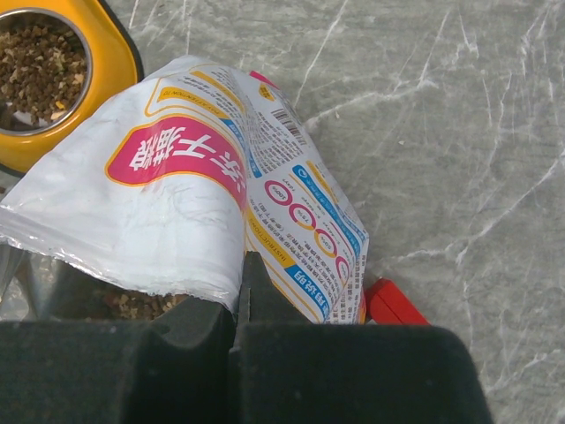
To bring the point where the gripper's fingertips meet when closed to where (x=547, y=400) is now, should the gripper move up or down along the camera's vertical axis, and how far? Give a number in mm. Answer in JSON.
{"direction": "down", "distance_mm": 178}

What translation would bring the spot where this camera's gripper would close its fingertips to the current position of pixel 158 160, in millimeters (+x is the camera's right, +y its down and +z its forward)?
(-35, -39, 1)

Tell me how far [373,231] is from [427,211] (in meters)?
0.064

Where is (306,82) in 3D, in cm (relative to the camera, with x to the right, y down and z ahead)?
(2.7, -14.7, 43.8)

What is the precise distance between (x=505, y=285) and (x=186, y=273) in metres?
0.416

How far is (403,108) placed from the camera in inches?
17.30

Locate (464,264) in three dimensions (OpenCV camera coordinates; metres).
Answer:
(0.196, 0.057, 0.424)

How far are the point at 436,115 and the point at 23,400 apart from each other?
0.471 metres

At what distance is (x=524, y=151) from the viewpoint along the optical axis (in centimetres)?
44.0

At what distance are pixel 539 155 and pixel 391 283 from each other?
230 mm

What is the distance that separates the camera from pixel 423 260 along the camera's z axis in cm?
42.3

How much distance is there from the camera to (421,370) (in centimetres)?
3.1

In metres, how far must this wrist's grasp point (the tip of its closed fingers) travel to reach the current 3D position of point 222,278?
0.040

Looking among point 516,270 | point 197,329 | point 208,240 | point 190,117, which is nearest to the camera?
point 197,329

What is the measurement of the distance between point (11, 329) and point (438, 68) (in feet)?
1.614

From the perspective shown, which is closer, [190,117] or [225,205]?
[225,205]

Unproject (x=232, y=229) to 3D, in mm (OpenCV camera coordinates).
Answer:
(-16, 6, 122)

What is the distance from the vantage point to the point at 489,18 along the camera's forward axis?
45.5 centimetres

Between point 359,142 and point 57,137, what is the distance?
0.321 metres

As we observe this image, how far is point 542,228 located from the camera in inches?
17.02

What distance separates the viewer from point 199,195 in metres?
0.129

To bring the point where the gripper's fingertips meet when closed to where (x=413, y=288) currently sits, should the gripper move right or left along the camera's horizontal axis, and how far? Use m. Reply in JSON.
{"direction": "right", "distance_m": 0.155}

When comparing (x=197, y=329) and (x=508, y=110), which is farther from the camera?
(x=508, y=110)

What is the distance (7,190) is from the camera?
40.9cm

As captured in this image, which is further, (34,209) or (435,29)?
(435,29)

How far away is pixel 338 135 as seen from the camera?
17.04 inches

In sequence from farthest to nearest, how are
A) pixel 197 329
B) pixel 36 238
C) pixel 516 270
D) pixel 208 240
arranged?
pixel 516 270
pixel 36 238
pixel 208 240
pixel 197 329
